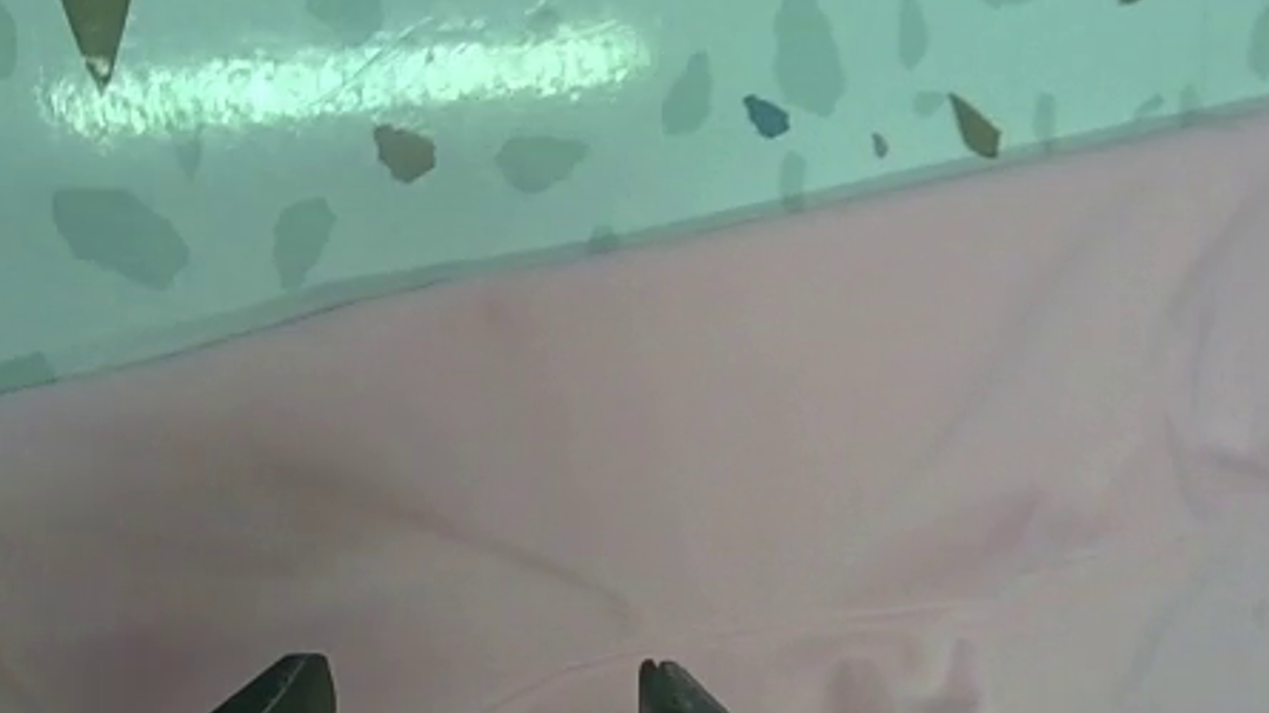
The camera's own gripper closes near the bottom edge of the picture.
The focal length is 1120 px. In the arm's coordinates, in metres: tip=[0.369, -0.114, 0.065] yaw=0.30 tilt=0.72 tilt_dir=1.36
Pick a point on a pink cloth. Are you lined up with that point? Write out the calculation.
Pink cloth: pixel (1016, 480)
Going straight down, the gripper lands at: (369, 568)
Error right in the image ~ 0.159 m
Error up in the image ~ 0.002 m
Image right, in the arm's axes = (cos(yaw), sin(yaw)) = (cos(0.30), sin(0.30)) = (0.955, 0.296)
Image up, in the arm's axes = (-sin(yaw), cos(yaw)) = (-0.296, 0.955)
Move = error right * image right + error up * image up = 0.159 * (0.955, 0.296) + 0.002 * (-0.296, 0.955) = (0.151, 0.049) m
Target = tip + move = (0.369, -0.114) + (0.151, 0.049) = (0.520, -0.065) m
Distance to move = sqrt(0.151**2 + 0.049**2) = 0.159 m
Lined up (within 0.02 m)? 0.159 >= 0.02, so no
